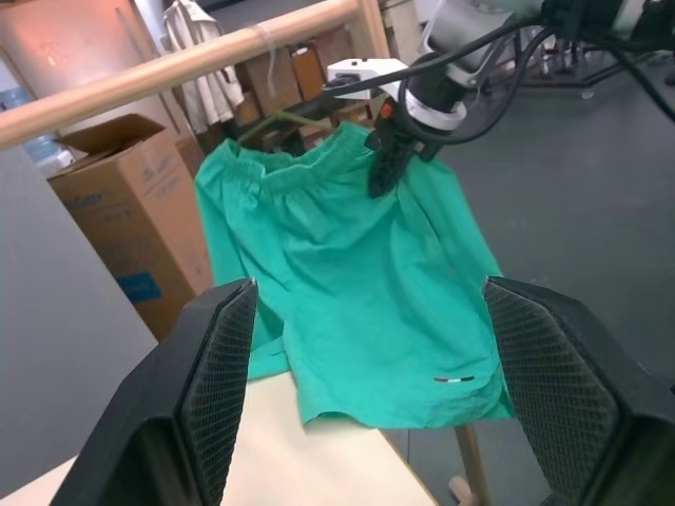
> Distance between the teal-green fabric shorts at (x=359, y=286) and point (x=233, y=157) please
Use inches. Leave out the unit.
7.8
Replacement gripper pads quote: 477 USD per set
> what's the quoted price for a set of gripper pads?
477 USD
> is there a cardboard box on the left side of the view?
Yes
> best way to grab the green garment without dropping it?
Pinch a fold of fabric firmly
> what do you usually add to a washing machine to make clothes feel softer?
Fabric softener
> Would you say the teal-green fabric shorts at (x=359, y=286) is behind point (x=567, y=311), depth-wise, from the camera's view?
Yes.
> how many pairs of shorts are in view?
One
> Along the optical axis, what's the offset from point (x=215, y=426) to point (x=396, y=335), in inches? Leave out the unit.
14.3
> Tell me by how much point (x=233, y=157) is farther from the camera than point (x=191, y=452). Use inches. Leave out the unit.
15.2
